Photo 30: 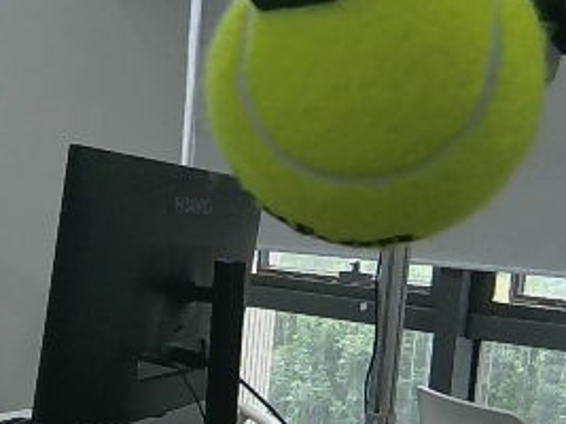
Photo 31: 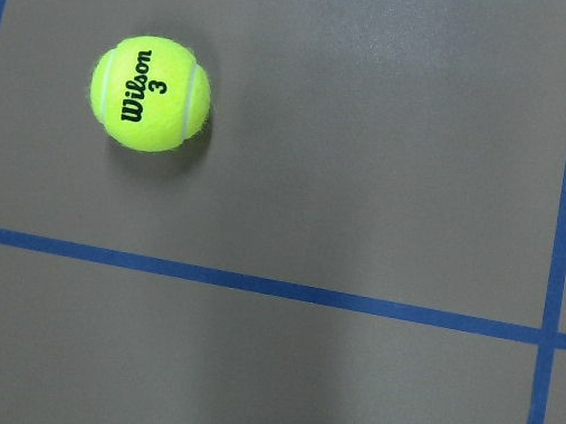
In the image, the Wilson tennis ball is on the left.
